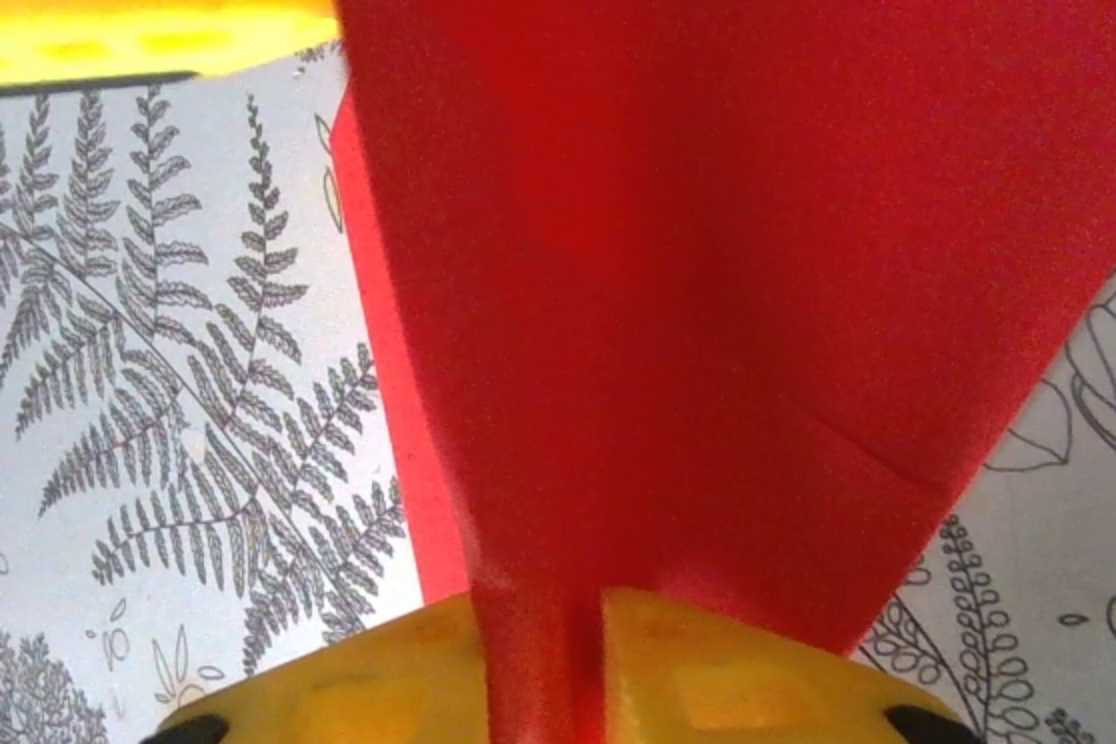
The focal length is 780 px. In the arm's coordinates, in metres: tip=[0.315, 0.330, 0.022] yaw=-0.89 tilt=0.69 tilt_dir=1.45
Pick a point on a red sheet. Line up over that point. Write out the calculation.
Red sheet: at (769, 149)
Spot straight below the gripper: (551, 625)
Gap right in the image ~ 0.027 m
Gap up in the image ~ 0.054 m
Image right, in the arm's axes = (cos(yaw), sin(yaw)) = (cos(-0.89), sin(-0.89)) = (0.629, -0.777)
Image up, in the arm's axes = (-sin(yaw), cos(yaw)) = (0.777, 0.629)
Move = gap right * image right + gap up * image up = 0.027 * (0.629, -0.777) + 0.054 * (0.777, 0.629) = (0.059, 0.013) m
Goal = tip + move = (0.315, 0.330) + (0.059, 0.013) = (0.374, 0.343) m
Length of the move = sqrt(0.059**2 + 0.013**2) = 0.060 m
Lined up to begin with (within 0.02 m)? 0.060 >= 0.02, so no
